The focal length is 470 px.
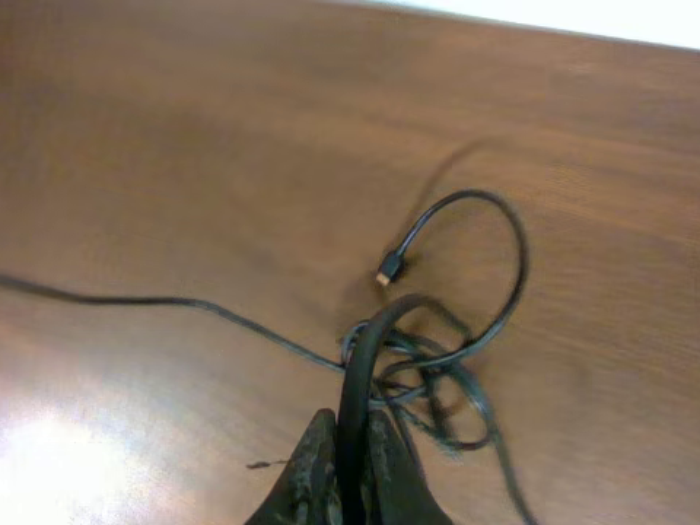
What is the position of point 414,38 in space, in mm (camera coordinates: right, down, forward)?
(62, -212, 446)

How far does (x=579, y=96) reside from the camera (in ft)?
1.271

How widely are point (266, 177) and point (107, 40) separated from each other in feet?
1.000

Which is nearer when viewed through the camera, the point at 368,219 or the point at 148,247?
the point at 368,219

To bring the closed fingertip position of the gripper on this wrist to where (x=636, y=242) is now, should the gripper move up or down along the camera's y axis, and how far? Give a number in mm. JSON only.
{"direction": "up", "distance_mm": 50}

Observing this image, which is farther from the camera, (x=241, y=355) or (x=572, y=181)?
(x=241, y=355)

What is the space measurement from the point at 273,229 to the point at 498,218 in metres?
0.204

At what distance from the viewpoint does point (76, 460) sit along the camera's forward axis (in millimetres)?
467

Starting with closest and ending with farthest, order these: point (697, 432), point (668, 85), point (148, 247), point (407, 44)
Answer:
1. point (697, 432)
2. point (668, 85)
3. point (407, 44)
4. point (148, 247)

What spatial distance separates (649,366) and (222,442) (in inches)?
13.82

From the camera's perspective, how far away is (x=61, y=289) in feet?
1.695

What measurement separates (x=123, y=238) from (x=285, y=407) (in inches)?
10.12

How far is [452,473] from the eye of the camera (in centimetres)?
36.0

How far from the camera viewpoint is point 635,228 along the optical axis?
355 millimetres

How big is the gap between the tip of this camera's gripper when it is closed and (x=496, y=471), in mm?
304

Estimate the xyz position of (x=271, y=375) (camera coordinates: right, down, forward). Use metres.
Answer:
(-0.069, 0.100, 0.421)

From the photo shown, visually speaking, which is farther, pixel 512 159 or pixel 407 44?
pixel 407 44

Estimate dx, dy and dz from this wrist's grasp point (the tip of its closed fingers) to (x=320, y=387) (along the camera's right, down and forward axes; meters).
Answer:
(-0.026, 0.072, 0.311)

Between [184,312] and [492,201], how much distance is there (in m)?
0.305

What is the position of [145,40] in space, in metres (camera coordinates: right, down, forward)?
(-0.241, -0.262, 0.555)

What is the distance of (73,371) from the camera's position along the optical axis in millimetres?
490

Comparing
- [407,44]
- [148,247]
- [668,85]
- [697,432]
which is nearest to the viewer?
[697,432]

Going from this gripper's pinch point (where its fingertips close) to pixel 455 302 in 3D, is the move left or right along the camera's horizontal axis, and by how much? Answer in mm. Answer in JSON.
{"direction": "right", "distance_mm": 85}

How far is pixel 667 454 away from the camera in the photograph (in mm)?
321

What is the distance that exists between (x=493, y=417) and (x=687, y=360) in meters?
0.141

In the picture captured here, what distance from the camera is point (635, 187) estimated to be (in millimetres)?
361

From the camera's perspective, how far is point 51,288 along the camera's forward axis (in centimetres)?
52.2
